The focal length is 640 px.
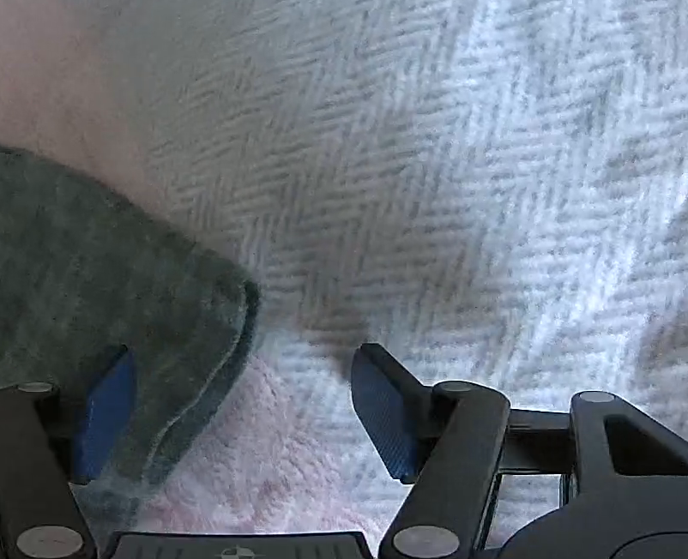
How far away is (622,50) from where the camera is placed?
166mm

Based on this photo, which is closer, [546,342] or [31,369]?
[546,342]

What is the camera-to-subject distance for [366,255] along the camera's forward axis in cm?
20.0

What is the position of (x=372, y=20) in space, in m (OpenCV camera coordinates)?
(0.012, -0.092, 0.214)

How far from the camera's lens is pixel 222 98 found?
9.82 inches

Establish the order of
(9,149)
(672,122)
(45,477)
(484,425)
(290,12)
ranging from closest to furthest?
(45,477) < (484,425) < (672,122) < (290,12) < (9,149)

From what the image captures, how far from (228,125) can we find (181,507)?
14.8cm

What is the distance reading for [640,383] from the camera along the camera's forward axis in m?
0.158

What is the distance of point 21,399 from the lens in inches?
3.48

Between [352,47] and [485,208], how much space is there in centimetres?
8.0

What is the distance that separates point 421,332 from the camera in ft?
0.618

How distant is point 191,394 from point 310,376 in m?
0.048

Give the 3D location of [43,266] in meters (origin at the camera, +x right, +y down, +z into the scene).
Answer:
(-0.139, -0.004, 0.273)

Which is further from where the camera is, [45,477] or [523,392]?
[523,392]

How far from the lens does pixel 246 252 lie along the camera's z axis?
0.739ft

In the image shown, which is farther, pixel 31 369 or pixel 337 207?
pixel 31 369

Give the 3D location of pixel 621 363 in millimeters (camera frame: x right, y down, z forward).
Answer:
(76, 24, 161)

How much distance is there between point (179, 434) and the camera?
22.1 cm

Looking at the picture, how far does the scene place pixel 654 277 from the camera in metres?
0.159

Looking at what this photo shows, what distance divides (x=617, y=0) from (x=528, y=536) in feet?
0.540

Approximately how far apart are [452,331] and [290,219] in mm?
70

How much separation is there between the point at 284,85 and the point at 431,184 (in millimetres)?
77

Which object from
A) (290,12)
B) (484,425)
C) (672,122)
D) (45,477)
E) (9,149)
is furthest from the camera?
(9,149)
